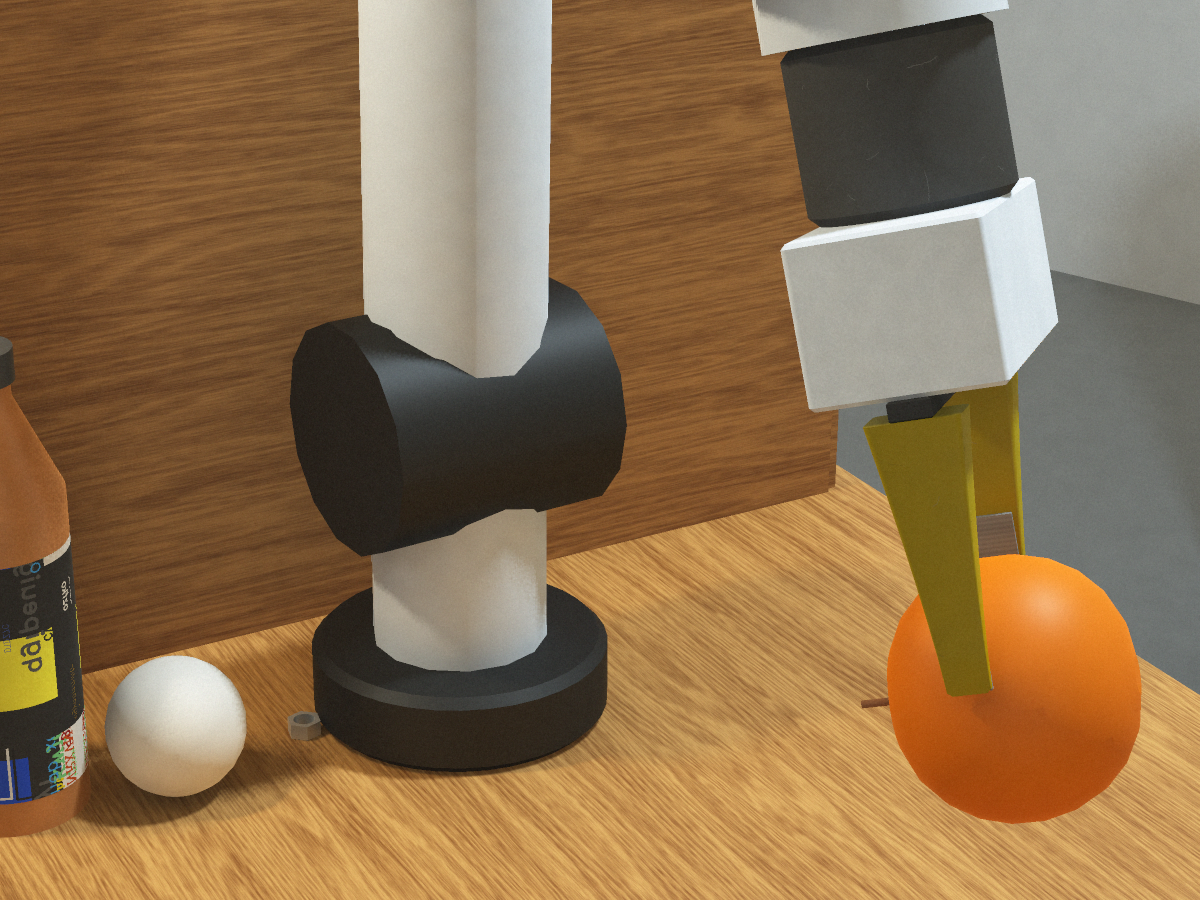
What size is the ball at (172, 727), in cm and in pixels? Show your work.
True size ≈ 5.6 cm
Endpoints: (125, 776), (225, 675)
Apparent size = √((225 - 125)² + (776 - 675)²) = 142 px
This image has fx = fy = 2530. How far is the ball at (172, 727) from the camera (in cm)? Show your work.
Depth = focal length × true size / apparent size = 2530 × 5.6 / 142 = 99.8 cm
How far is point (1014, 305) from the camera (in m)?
0.734
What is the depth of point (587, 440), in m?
1.030
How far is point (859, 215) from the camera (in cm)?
74.0
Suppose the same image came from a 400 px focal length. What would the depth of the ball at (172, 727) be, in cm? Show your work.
Depth = focal length × true size / apparent size = 400 × 5.6 / 142 = 15.8 cm
